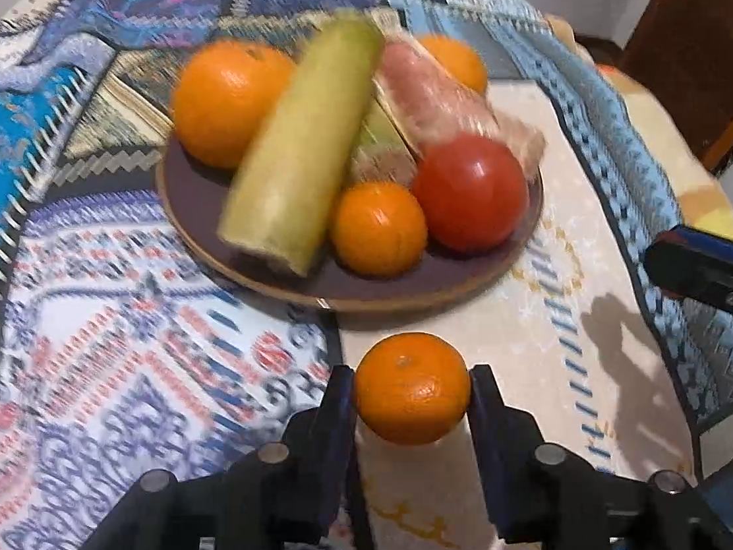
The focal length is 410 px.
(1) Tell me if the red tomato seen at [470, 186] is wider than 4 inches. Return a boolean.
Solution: false
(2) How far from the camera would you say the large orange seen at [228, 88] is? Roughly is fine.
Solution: It's roughly 6 inches from the lens.
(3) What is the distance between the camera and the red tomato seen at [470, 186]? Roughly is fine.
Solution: It's roughly 6 inches from the lens.
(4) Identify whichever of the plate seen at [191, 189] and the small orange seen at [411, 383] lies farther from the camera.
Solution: The plate is further.
